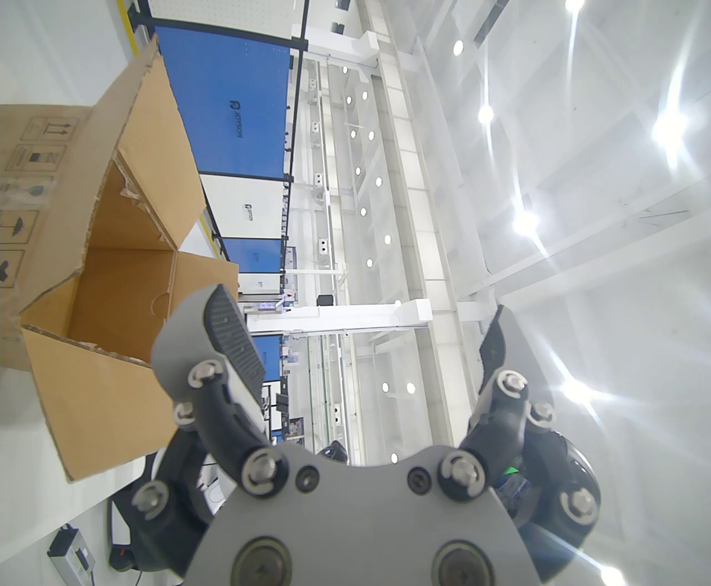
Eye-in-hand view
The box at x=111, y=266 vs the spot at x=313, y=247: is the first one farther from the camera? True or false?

false

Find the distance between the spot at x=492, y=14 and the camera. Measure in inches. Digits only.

160.1

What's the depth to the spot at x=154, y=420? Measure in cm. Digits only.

31.1

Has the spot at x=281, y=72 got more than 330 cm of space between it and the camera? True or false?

false

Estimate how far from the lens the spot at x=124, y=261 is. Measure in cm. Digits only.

47.2

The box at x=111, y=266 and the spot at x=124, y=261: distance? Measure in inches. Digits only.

0.9

